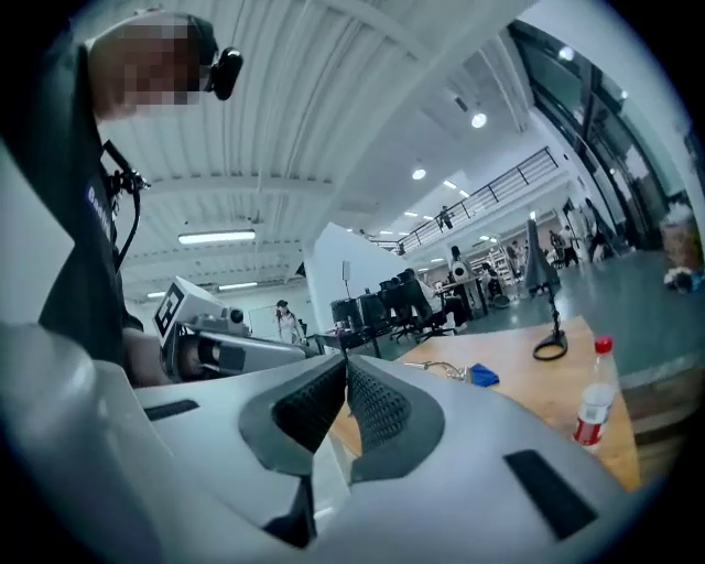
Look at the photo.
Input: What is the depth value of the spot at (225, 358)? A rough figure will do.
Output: Close to 4 inches.
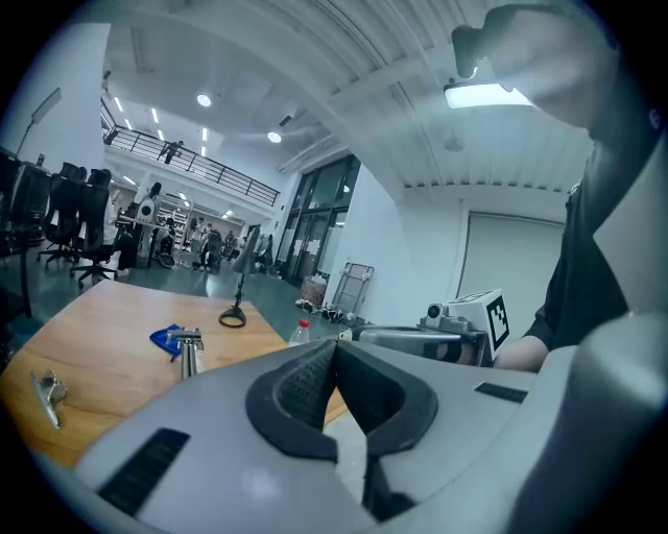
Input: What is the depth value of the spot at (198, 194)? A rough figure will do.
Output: Close to 161 inches.
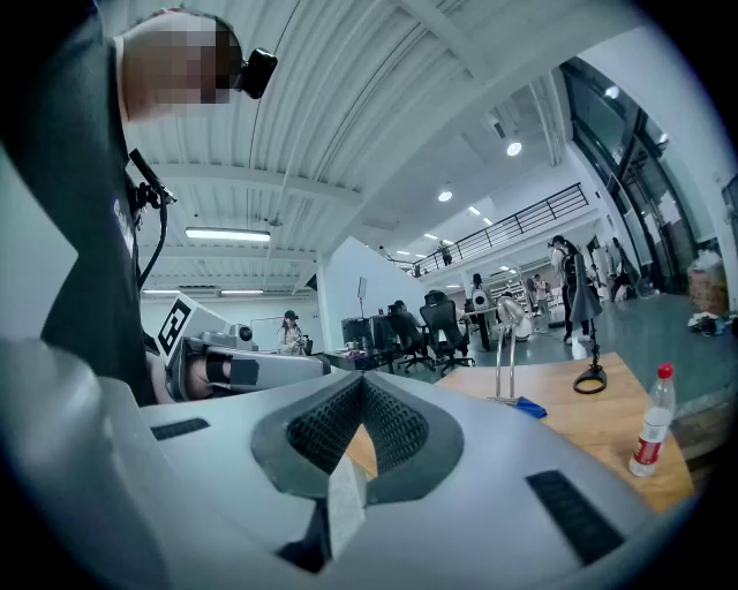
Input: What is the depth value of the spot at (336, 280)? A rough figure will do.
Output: Close to 136 inches.
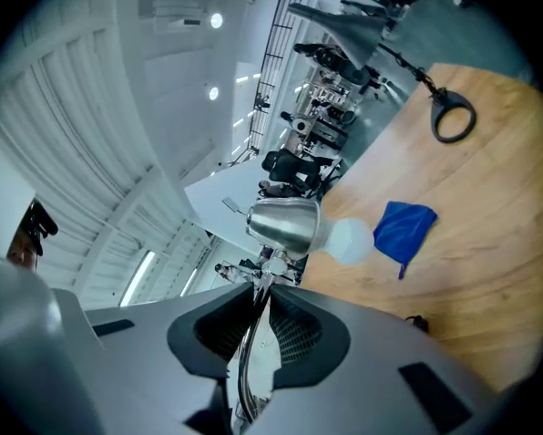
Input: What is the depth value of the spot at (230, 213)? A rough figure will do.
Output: Close to 129 inches.
